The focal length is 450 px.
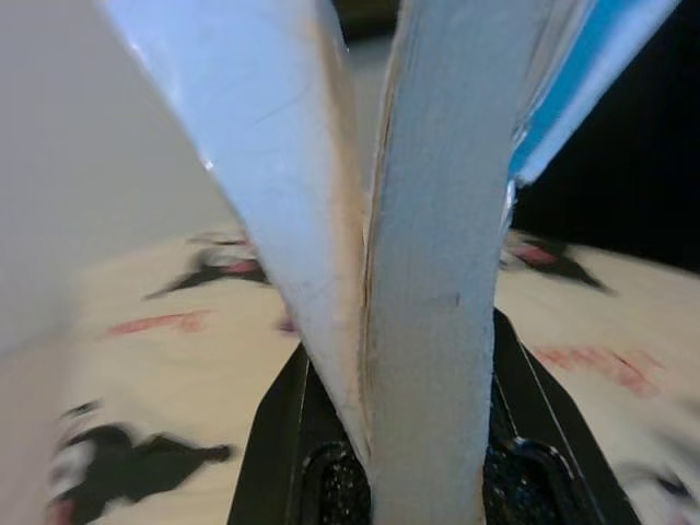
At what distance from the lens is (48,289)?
0.79 m

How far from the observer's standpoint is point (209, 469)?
34.9 cm

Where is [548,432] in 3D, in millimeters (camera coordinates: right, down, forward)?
(28, 24, 63)

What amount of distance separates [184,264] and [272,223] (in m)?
0.79

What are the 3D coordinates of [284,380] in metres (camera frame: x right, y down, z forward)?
(-0.011, 0.020, 0.075)

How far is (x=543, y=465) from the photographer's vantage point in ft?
0.20

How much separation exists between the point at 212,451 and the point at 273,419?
1.129 feet

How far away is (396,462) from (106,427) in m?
0.46

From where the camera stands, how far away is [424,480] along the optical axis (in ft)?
0.20

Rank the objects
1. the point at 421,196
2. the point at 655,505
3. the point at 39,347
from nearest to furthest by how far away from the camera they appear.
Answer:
1. the point at 421,196
2. the point at 655,505
3. the point at 39,347

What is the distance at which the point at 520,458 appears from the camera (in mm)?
62

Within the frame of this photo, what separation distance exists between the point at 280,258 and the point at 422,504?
39 mm

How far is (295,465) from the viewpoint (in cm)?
5.9

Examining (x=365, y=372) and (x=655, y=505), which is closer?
(x=365, y=372)

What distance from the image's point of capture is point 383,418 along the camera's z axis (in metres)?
0.06

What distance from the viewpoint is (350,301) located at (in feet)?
0.20

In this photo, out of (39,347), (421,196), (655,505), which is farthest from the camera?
(39,347)

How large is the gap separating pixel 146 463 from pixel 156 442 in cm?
2.3

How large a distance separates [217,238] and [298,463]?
32.37 inches

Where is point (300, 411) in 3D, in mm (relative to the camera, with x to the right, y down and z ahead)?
(-8, 23, 67)

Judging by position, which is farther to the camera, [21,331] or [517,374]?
[21,331]

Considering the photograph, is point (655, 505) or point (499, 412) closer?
point (499, 412)

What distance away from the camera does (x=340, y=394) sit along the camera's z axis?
2.41 inches
